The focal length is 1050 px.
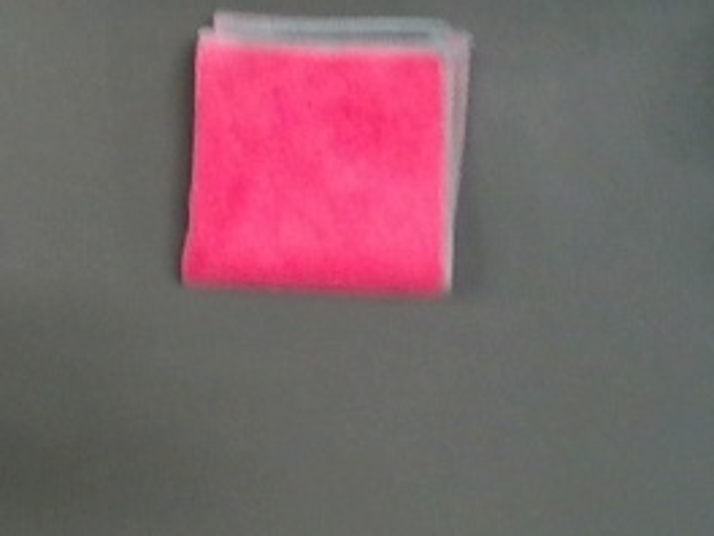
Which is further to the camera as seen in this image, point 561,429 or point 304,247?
point 561,429

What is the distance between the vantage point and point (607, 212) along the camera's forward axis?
500 millimetres

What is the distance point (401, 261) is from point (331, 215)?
0.123 feet

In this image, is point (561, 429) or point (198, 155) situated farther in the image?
point (561, 429)

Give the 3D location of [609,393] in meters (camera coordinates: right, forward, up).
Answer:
(0.115, 0.514, -0.058)

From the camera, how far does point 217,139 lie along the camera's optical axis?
0.46 metres

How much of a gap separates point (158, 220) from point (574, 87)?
0.652 feet

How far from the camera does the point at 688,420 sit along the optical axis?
0.52 metres

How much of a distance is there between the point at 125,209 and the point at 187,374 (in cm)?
8.5

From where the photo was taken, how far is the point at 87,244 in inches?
19.21

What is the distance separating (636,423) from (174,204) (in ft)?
0.79

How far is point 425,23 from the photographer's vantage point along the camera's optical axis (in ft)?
1.56

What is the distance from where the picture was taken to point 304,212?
472 millimetres

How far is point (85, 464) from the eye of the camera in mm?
505

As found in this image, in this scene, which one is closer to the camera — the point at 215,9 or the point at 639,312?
the point at 215,9

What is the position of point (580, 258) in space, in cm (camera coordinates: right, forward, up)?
(10.0, 50.3, 0.5)

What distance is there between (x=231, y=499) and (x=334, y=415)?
66 millimetres

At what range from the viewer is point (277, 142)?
1.530 feet

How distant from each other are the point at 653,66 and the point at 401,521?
240 mm

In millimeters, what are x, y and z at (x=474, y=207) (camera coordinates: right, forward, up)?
(52, 496, 28)

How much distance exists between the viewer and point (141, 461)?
50.7 centimetres
